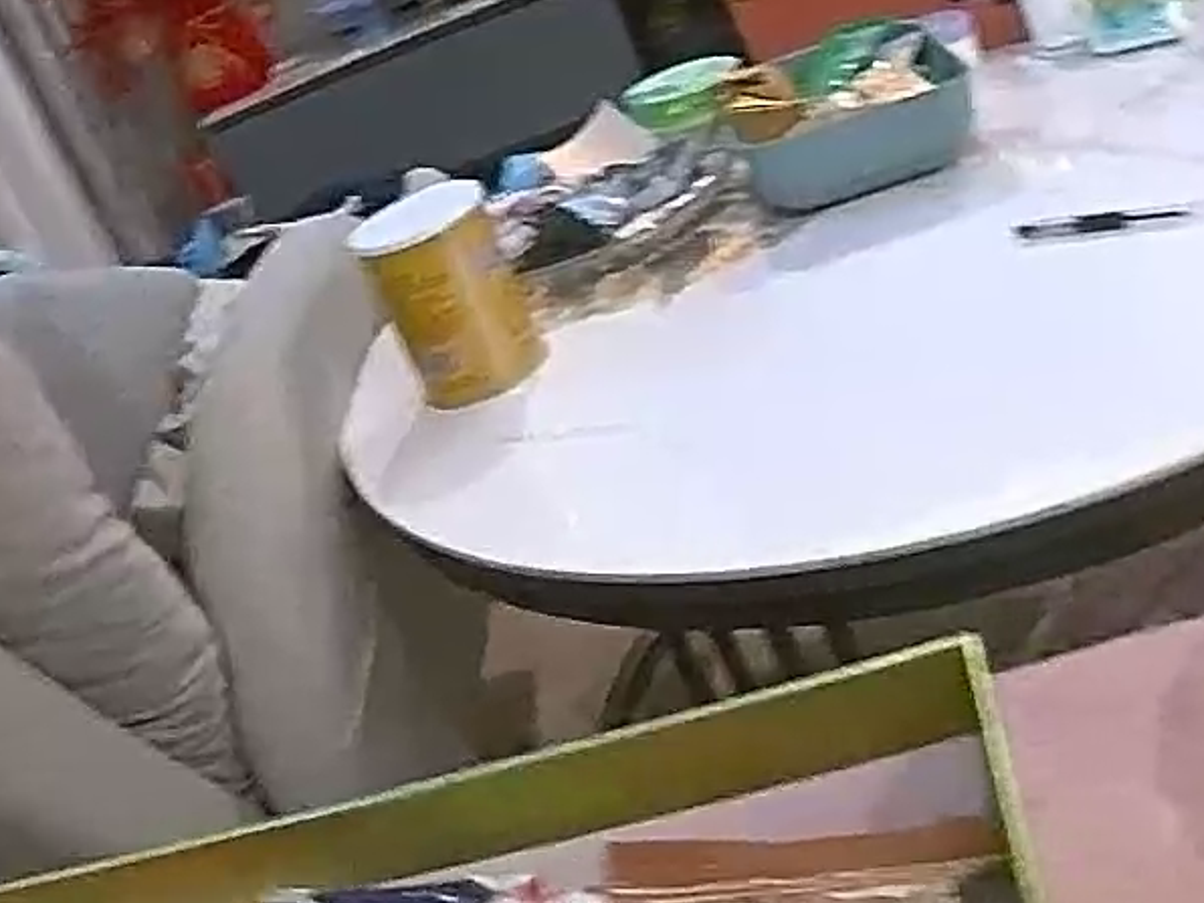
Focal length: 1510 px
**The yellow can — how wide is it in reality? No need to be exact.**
8 centimeters.

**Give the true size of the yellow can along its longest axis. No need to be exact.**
13 centimeters.

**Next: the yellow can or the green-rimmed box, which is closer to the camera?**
The green-rimmed box.

